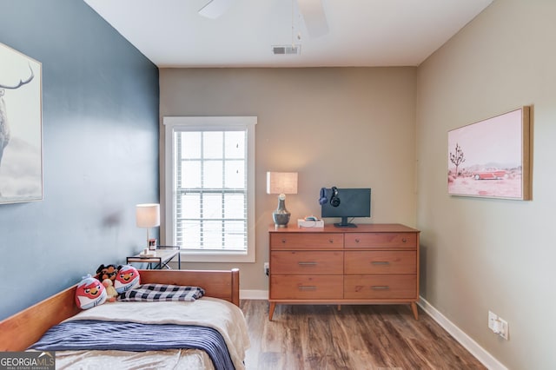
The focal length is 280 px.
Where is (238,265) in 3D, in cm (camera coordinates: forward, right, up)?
(327, -47, -95)

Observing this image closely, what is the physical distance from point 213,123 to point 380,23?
196 cm

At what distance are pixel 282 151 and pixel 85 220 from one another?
201 cm

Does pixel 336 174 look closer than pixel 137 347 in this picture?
No

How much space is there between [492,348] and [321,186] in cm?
200

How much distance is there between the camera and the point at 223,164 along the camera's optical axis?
129 inches

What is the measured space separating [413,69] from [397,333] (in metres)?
2.82

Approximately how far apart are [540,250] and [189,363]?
2.08m

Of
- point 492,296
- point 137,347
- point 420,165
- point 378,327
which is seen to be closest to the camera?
point 137,347

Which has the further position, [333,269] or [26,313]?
[333,269]

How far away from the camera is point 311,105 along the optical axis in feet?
10.6

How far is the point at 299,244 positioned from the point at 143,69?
8.03 feet

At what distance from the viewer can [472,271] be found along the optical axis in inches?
89.1

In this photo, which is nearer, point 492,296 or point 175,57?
point 492,296

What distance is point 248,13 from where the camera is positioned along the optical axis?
2191 mm

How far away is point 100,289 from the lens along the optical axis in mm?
1881

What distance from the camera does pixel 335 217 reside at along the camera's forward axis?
10.4ft

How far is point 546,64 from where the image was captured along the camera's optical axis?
5.32 ft

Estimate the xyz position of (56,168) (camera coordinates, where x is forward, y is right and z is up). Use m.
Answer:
(1.81, -1.46, 0.11)

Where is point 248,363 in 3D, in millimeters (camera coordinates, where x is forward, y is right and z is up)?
(2092, -227, -1355)

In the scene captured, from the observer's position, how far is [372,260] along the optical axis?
8.89ft

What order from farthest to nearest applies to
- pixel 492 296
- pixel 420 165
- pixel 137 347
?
pixel 420 165 > pixel 492 296 > pixel 137 347

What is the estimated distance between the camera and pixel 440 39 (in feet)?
8.45
